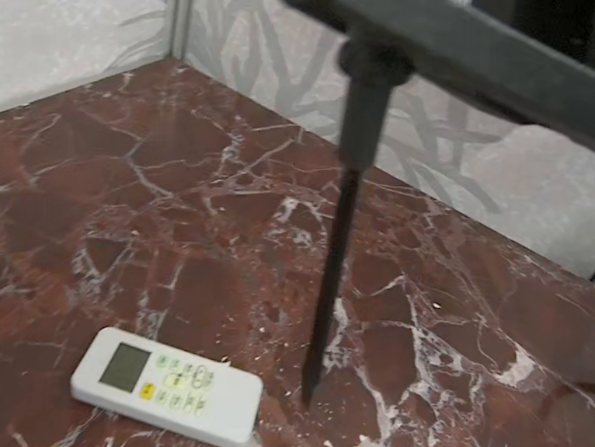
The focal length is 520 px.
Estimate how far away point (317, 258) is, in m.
0.56
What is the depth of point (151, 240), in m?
0.52
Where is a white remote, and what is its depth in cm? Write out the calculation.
Location: (143, 379)
Edges: (81, 359), (255, 416)
Size in the image = √((255 - 81)² + (416 - 359)²) = 183 px
True size ≈ 13.2 cm
Distance = focal length × true size / size in the image = 520 × 13.2 / 183 = 37.5 cm
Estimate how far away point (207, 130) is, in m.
0.70
